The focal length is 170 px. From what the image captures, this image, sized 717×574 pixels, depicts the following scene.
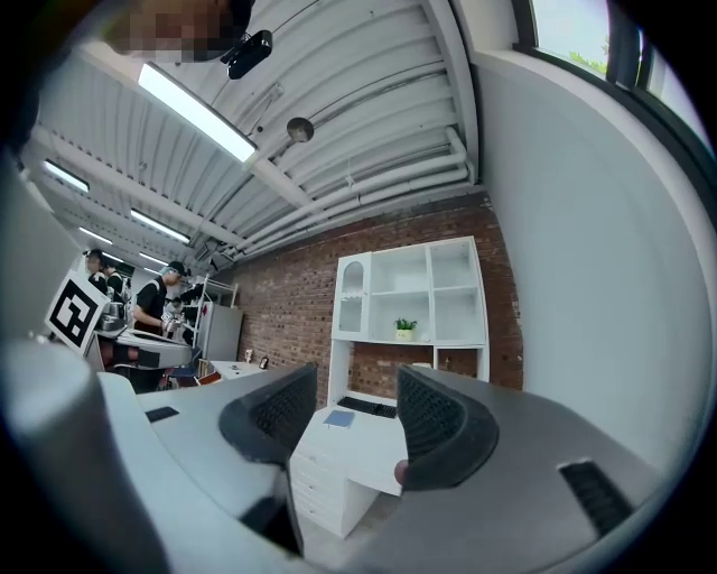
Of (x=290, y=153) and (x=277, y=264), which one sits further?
(x=277, y=264)

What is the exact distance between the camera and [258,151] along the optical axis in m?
1.207

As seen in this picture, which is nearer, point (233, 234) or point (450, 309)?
point (450, 309)

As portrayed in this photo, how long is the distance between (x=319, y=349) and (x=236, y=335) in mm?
1747

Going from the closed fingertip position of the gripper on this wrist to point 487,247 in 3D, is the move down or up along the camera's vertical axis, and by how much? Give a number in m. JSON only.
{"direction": "up", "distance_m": 0.346}

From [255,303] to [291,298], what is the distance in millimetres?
916

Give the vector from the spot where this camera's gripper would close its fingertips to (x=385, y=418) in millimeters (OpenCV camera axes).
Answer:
(191, 812, 809)

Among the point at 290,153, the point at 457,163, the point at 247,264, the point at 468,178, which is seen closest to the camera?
the point at 457,163

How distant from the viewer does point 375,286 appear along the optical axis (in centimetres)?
125.0

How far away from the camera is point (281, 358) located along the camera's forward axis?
6.060 feet

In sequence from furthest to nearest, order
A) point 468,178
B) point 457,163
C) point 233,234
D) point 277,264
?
point 233,234
point 277,264
point 468,178
point 457,163

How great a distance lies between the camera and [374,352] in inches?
52.73

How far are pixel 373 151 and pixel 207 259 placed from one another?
152.50 inches

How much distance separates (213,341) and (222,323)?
0.305 m

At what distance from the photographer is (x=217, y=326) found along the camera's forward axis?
2.095 meters

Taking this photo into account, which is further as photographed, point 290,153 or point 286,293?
point 286,293

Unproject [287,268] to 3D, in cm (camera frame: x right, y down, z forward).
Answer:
(-98.9, -22.4, 228.8)

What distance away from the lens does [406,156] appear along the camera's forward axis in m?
1.398

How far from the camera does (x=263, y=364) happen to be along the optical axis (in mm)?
1916

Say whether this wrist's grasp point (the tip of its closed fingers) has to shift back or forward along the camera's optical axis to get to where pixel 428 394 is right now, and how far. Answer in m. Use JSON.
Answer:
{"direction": "back", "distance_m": 0.037}

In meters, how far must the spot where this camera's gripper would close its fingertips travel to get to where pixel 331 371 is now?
1.191

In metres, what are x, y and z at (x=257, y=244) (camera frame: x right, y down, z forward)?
(-1.604, -0.631, 2.449)

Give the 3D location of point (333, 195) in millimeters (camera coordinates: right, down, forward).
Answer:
(-230, -849, 1505)

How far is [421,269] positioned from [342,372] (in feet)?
3.373

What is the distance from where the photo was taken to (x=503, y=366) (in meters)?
0.862

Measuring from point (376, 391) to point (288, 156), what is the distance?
2363mm

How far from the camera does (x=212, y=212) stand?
2185mm
